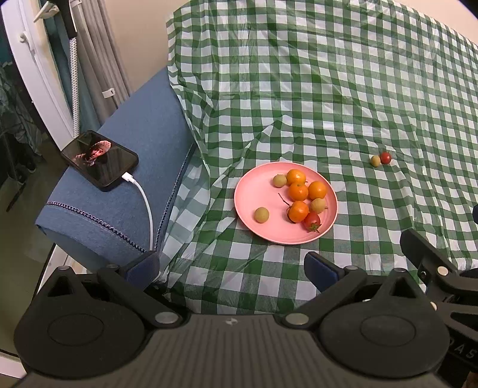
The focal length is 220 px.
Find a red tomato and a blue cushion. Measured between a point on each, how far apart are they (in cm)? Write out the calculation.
Red tomato: at (311, 223), depth: about 36.6 cm
Blue cushion: at (148, 124), depth: about 38.8 cm
Offset across the image: about 35.0 cm
Depth offset = 38.8 - 36.6 = 2.2 cm
Straight-line distance = sqrt(offset across the image^2 + depth offset^2) = sqrt(35.0^2 + 2.2^2) = 35.1 cm
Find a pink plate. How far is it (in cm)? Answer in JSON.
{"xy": [254, 192], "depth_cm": 44.0}
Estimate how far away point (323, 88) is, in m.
0.55
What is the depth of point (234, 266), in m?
0.35
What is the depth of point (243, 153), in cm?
50.2
